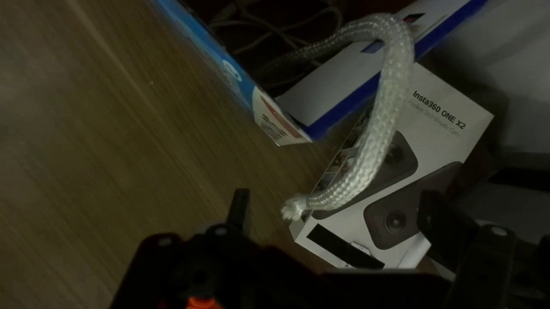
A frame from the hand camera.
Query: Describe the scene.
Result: A dim view shows a brown wood-look surface on the left and a cluster of boxes on the right. A thick white braided rope curves down across a white Insta360 box, with a blue box and other clutter behind it. Dark gripper parts show along the bottom edge.
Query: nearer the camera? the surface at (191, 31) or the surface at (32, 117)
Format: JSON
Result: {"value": "surface at (191, 31)"}
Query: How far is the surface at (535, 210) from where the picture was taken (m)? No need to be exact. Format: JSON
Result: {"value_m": 0.29}
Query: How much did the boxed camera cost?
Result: The photo can't tell what the boxed camera cost, as no price is visible.
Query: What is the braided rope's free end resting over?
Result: The rope's free end lies over the white camera box.
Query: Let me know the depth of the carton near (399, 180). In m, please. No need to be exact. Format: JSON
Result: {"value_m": 0.33}
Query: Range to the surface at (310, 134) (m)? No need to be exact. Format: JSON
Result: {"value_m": 0.15}
